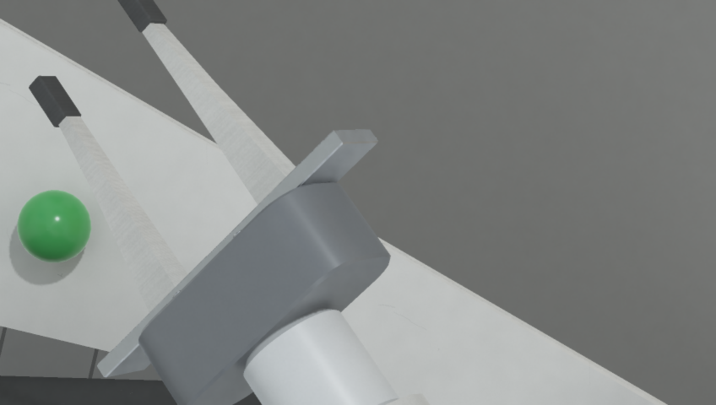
**Question:** Range to the surface at (445, 111)?
**Answer:** 67 in

**Question:** Kindly provide the distance between the ball at (54, 226) and the surface at (693, 183).
**Answer:** 35 in

**Question:** Is the ball at (54, 226) less than 20 in away from where the picture was taken? Return a boolean.
**Answer:** False

**Question:** Depth-wise, which is further back, the surface at (34, 393) or the surface at (583, 100)?
**Answer:** The surface at (583, 100)

**Question:** Could you estimate how far the surface at (693, 183) is from the camera?
**Answer:** 68 in

**Question:** Find the distance between the surface at (243, 332) and the camera.
**Answer:** 24 in

**Question:** Check which of the surface at (29, 206) and the surface at (323, 388) is farther from the camera.
**Answer:** The surface at (29, 206)

